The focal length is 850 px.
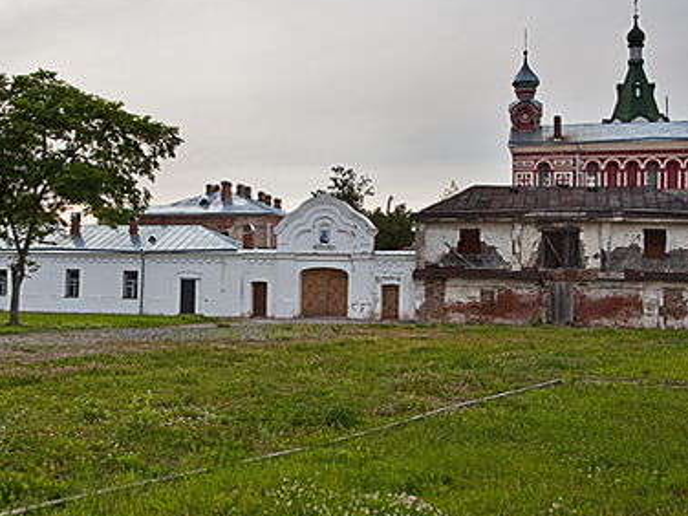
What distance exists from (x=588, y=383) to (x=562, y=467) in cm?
692

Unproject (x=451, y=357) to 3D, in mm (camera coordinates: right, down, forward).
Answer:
(2264, 2127, 18143)

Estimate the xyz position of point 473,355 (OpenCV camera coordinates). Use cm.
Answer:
(281, 215, 1868)

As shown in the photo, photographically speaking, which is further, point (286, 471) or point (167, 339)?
point (167, 339)

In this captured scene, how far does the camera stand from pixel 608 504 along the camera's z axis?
5890mm

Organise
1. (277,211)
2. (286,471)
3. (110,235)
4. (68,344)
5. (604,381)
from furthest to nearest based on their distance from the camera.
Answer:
(277,211)
(110,235)
(68,344)
(604,381)
(286,471)

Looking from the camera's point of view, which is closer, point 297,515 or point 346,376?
point 297,515

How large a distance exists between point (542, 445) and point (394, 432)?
1525 millimetres

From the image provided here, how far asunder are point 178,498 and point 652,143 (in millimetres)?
63273

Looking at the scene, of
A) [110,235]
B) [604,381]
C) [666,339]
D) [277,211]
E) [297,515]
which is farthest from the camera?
[277,211]

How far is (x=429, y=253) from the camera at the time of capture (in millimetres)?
39017

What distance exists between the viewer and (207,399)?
11.0 m

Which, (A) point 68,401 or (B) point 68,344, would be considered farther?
(B) point 68,344

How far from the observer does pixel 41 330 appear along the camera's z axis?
2755cm

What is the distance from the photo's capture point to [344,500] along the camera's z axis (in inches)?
227

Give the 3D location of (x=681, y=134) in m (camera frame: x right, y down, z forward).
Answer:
(24.96, -9.13, 63.98)

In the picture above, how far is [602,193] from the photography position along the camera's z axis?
1542 inches

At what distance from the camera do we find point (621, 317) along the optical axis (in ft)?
120

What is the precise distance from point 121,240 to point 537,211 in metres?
22.3

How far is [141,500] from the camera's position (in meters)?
5.79

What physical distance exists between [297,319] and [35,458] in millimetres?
33456

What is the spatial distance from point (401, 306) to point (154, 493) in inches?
1369

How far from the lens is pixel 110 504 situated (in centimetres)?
569
